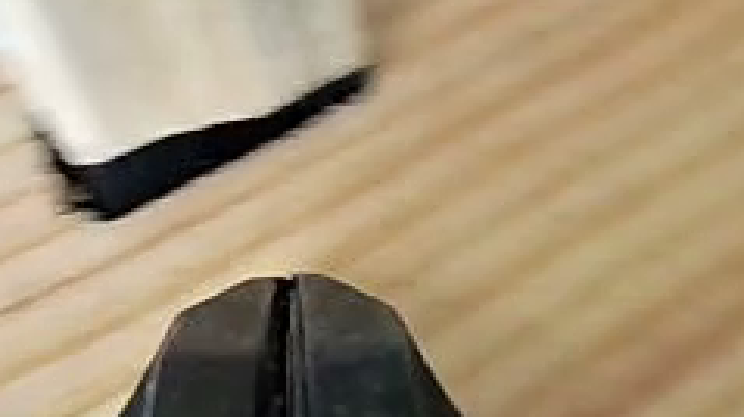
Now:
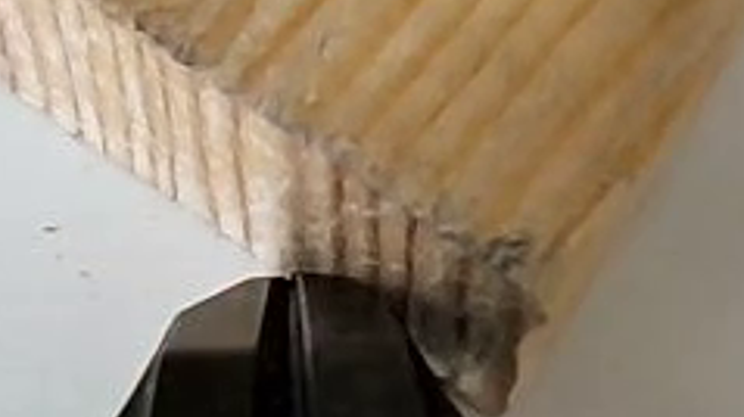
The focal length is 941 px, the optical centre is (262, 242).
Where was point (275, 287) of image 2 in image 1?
on the gripper
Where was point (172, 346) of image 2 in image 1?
on the gripper
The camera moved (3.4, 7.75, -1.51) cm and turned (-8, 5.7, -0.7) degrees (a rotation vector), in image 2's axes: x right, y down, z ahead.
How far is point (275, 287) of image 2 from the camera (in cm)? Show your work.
In image 1: it moves with the camera, so can't triangulate
Estimated depth ~ 9.2 cm
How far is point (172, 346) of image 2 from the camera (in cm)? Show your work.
In image 1: it moves with the camera, so can't triangulate
Estimated depth ~ 8.2 cm
